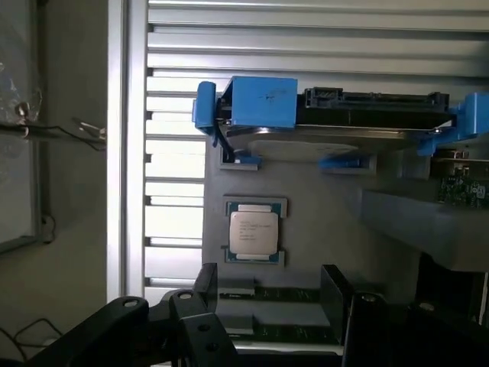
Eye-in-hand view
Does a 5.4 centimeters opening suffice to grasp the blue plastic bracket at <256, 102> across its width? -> yes
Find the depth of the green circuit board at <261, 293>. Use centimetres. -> It's roughly 26.7 centimeters from the lens.
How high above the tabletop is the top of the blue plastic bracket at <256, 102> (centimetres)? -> Its top is 15.8 centimeters up.
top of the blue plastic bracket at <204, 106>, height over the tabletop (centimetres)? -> Its top is 16.4 centimeters up.
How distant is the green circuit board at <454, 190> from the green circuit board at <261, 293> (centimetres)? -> About 17.8 centimeters, straight-line.
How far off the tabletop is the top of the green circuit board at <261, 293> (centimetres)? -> Its top is 1.7 centimeters up.
